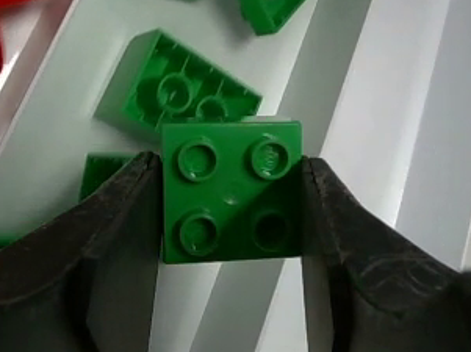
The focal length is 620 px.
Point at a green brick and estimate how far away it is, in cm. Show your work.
Position in the image: (229, 174)
Opposite edges: (231, 124), (233, 259)
Apparent span = √((233 - 231)² + (259 - 124)²) = 135 px
Real span ≈ 3.1 cm
Distance = focal length × real span / apparent span = 620 × 3.1 / 135 = 14.2 cm
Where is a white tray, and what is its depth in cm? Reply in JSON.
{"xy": [385, 64], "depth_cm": 30.3}
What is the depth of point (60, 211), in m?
0.202
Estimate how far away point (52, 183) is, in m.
0.201
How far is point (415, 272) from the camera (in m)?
0.077
